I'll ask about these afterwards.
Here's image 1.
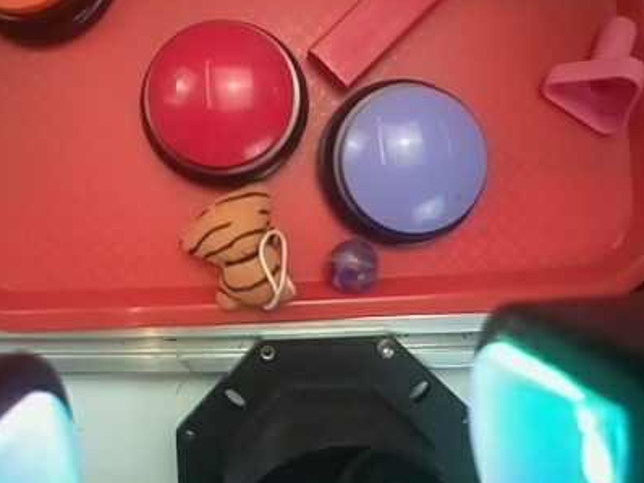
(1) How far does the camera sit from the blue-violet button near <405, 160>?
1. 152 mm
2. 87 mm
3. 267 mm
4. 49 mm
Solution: 3.
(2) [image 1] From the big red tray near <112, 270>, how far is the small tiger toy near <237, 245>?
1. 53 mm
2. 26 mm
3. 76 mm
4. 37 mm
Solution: 3.
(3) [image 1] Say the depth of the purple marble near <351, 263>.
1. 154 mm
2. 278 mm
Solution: 2.
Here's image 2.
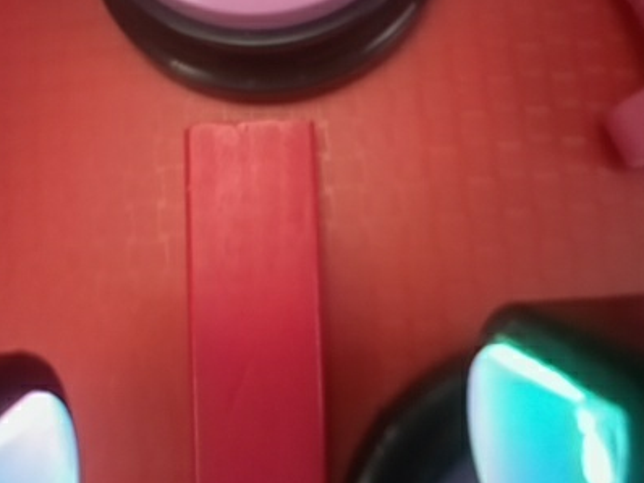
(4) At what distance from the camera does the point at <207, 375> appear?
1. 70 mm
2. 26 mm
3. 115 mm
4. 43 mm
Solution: 3.
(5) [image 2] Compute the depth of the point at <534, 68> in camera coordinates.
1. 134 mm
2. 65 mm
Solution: 1.
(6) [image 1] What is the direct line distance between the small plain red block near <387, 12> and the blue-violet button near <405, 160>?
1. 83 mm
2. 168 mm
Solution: 1.
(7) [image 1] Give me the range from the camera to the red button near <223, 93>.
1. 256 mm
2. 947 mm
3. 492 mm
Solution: 1.
